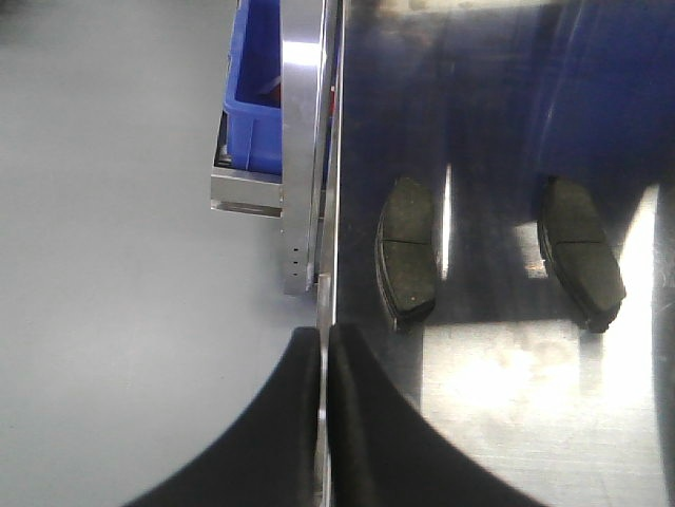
camera depth of point column 25, row 297 - 114.3 centimetres.
farther of point column 534, row 305 and point column 632, row 95 - Point column 632, row 95.
farther of point column 179, row 200 and point column 461, row 350 - Point column 179, row 200.
Distance (point column 25, row 297, point column 91, row 110) - 57.4 centimetres.
closest to lens, point column 91, row 110 or point column 581, row 37 - Point column 581, row 37.
